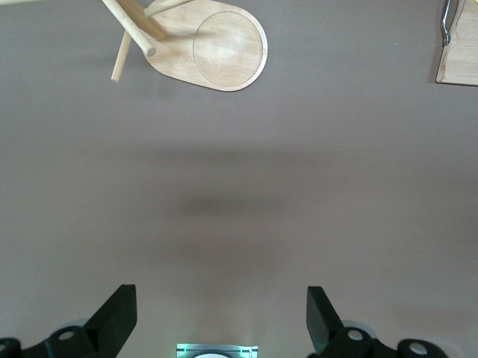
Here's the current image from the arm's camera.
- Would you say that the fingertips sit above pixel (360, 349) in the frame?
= yes
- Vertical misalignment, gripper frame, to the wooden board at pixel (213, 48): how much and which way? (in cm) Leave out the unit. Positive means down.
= -26.1
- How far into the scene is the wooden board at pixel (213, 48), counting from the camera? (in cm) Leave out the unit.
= 48.9
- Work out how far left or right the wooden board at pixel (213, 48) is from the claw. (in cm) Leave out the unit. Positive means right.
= -3.8
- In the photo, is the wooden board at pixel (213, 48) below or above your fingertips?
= above
